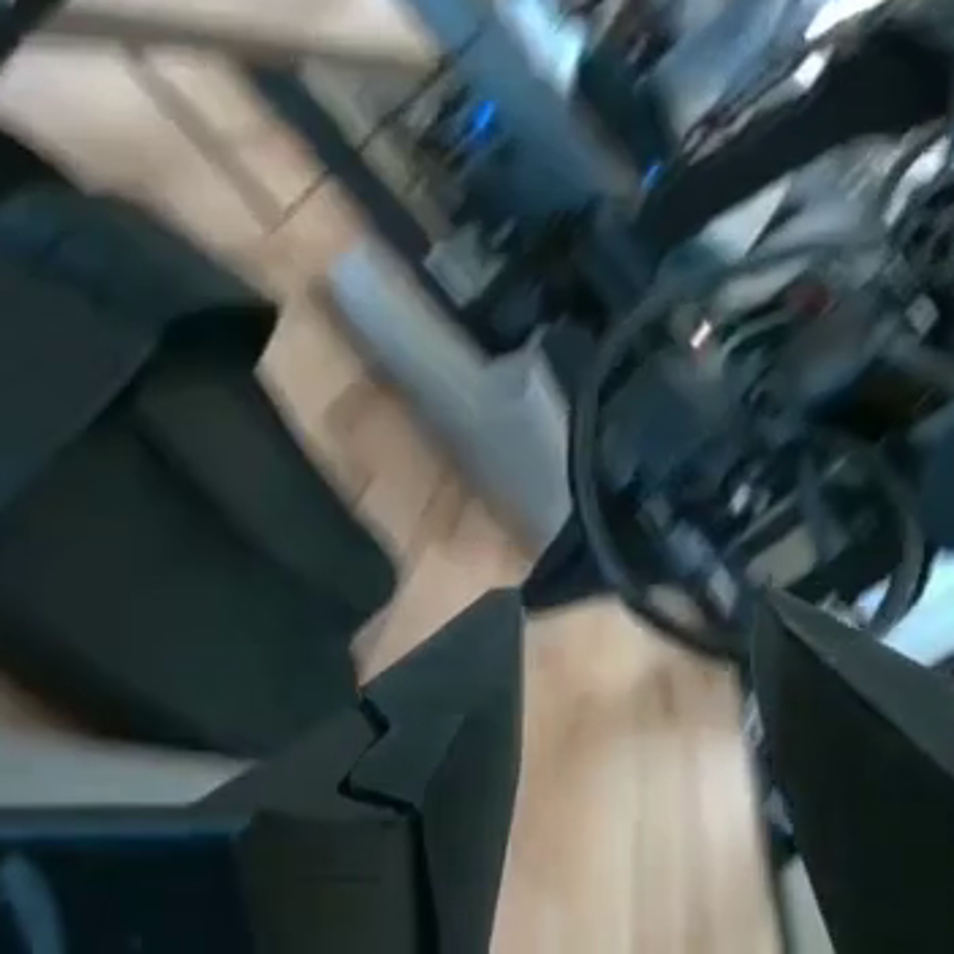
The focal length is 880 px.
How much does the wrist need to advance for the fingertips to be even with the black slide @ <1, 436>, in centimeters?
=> 11.1 centimeters
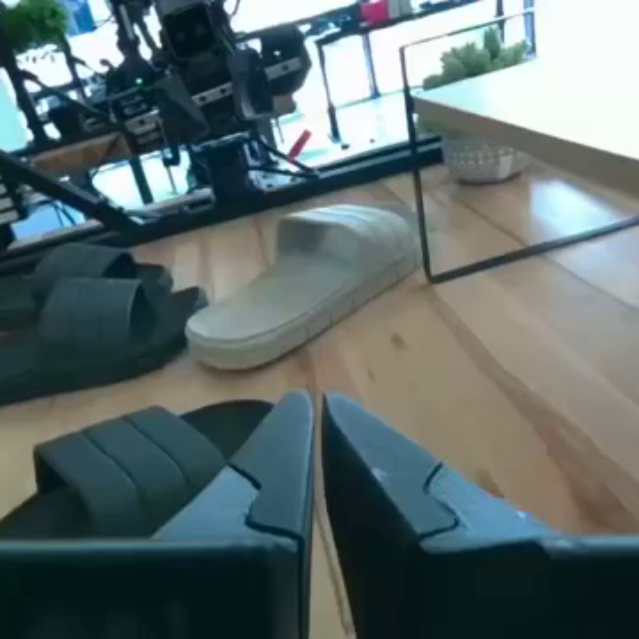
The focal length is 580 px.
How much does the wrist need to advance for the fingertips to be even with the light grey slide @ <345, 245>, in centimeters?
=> 37.3 centimeters
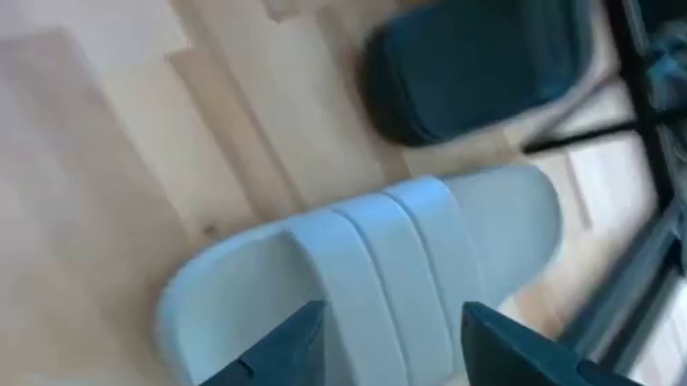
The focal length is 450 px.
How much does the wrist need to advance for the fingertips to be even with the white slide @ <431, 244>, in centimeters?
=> 10.2 centimeters
